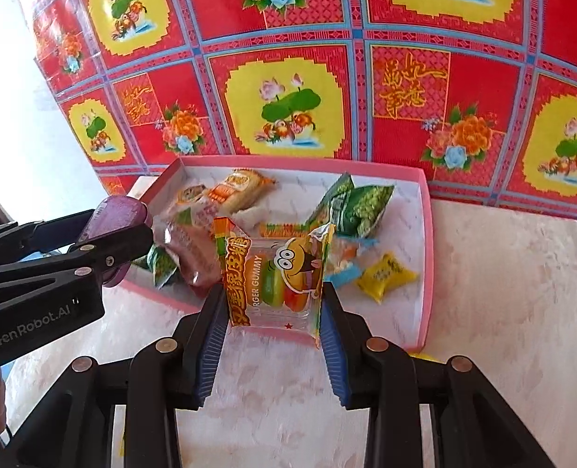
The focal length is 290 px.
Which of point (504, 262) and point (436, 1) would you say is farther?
point (504, 262)

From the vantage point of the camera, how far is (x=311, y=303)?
0.106 meters

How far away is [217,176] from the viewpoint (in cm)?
33.2

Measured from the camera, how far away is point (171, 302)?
21.0 cm

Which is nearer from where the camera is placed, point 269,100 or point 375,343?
point 375,343

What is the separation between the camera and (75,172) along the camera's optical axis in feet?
1.457

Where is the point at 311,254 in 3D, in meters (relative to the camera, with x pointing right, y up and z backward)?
(0.008, -0.008, -0.106)

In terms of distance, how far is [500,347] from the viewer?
15.9 centimetres

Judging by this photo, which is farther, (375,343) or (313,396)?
(313,396)

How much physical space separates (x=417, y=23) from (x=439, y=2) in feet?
0.088

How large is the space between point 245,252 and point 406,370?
7.1 centimetres

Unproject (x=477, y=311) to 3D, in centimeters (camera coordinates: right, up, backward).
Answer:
(14.7, -6.2, -18.4)

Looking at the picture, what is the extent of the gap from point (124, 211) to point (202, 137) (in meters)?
0.178

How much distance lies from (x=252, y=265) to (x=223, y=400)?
0.124m

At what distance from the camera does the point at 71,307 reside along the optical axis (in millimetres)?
77

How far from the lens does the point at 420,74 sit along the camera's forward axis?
0.189 m

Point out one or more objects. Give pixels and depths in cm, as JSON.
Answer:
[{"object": "tin", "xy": [117, 215], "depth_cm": 15.2}, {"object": "burger gummy packet", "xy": [274, 276], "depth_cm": 10.7}, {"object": "box", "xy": [426, 268], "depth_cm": 19.3}, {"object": "yellow wrapped sweet", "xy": [386, 276], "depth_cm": 19.7}]

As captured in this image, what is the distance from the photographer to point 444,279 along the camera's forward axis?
208 millimetres
